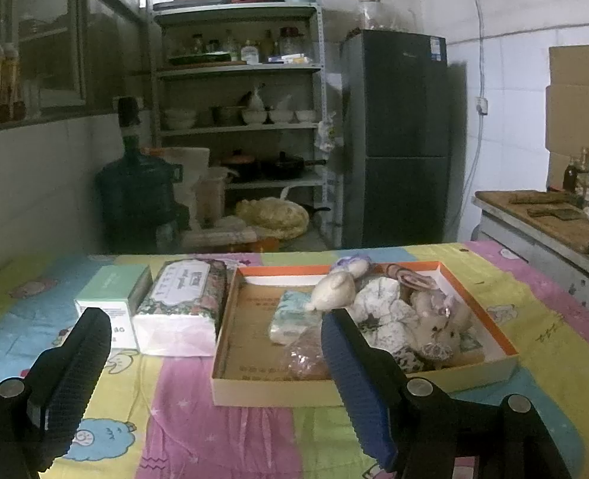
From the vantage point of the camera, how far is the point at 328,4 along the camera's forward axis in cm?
213.0

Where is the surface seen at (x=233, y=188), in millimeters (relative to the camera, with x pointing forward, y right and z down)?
(2040, -345, -290)

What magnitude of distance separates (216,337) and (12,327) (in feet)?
0.927

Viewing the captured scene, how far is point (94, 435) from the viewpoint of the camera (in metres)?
0.246

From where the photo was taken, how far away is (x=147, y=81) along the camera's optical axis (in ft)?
6.250

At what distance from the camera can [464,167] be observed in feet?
7.054

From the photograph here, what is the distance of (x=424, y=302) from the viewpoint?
358 mm

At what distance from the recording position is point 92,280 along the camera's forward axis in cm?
37.5

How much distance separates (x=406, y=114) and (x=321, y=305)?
6.035 feet

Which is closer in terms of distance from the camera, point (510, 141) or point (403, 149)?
point (510, 141)

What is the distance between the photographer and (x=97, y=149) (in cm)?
108.1

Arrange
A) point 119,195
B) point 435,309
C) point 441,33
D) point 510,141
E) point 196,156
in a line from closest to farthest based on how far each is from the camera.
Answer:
point 435,309 < point 119,195 < point 196,156 < point 510,141 < point 441,33

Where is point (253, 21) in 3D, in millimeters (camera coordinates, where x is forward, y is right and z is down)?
(2079, -213, -1412)

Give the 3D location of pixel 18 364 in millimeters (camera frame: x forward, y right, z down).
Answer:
(305, -296, 148)

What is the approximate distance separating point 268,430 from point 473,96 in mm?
2245

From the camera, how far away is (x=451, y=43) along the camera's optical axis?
6.571ft

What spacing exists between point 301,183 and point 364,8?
1.238m

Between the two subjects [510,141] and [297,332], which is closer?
[297,332]

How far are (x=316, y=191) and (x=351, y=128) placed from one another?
45.8 centimetres

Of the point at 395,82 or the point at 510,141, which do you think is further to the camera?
the point at 395,82

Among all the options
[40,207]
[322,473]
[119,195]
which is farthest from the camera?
[119,195]

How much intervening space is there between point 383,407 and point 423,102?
2.145 m

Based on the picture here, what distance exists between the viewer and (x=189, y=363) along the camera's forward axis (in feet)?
1.160
